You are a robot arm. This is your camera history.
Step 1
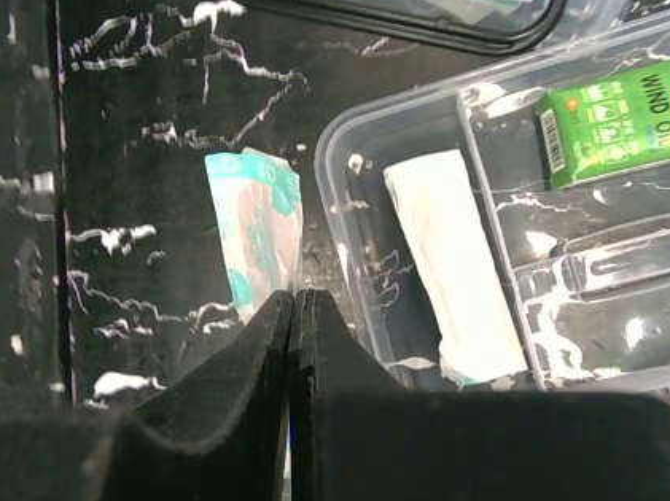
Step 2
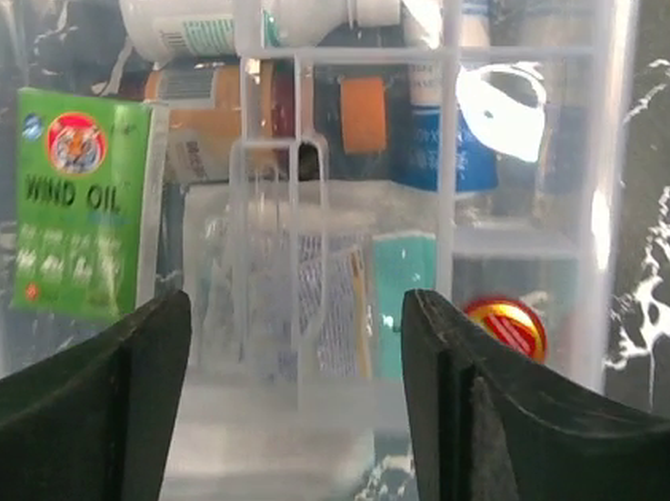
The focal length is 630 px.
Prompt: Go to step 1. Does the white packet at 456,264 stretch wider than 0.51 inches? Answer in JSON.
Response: {"answer": true}

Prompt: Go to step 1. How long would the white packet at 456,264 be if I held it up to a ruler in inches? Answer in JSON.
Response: {"answer_in": 3.5}

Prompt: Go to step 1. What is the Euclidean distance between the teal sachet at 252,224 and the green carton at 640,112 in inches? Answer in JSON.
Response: {"answer_in": 5.7}

